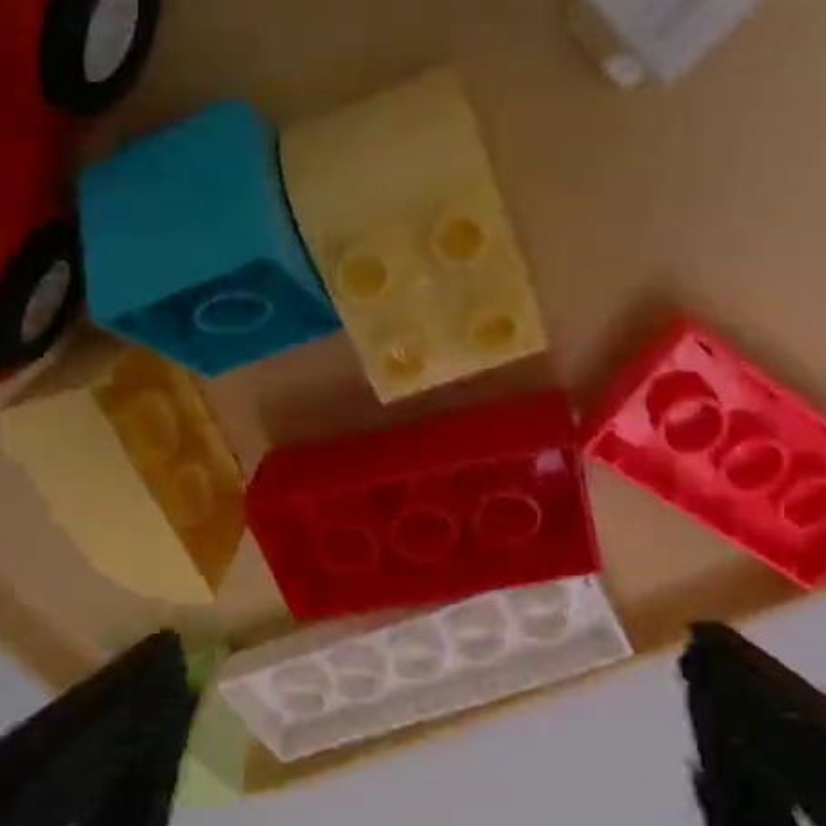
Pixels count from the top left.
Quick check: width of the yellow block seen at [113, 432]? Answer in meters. 0.034 meters
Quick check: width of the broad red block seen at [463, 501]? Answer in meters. 0.036 meters
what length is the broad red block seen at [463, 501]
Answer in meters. 0.063 meters
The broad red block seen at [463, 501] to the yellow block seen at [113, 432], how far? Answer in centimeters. 6.3 centimeters
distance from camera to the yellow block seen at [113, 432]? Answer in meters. 0.119 meters
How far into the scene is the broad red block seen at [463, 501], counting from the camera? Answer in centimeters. 13.5 centimeters
